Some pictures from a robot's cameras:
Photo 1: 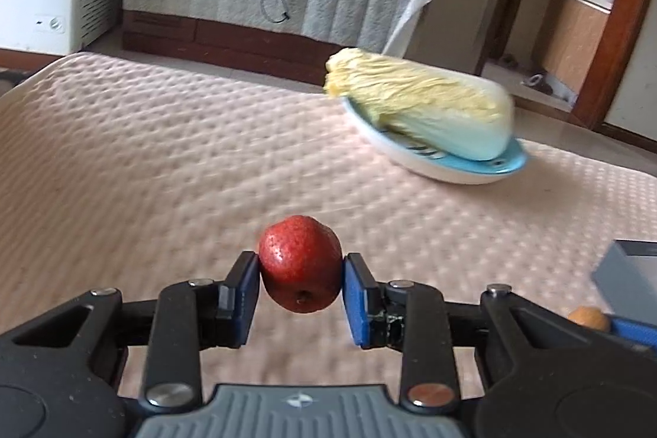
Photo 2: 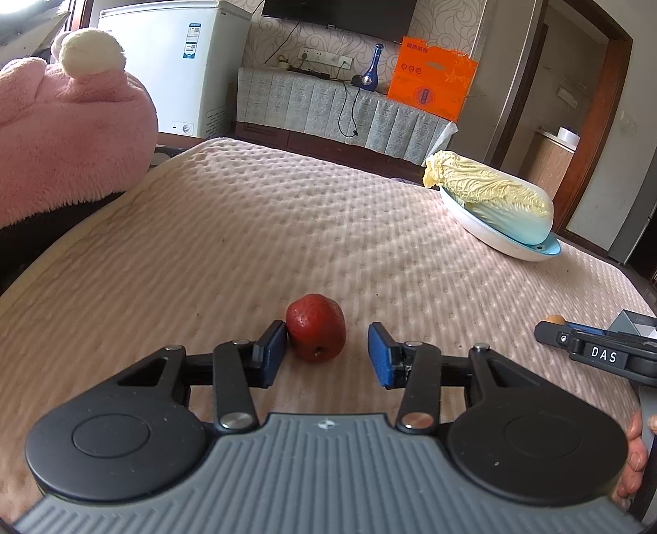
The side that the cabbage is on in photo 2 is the right.
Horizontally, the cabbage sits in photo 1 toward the right.
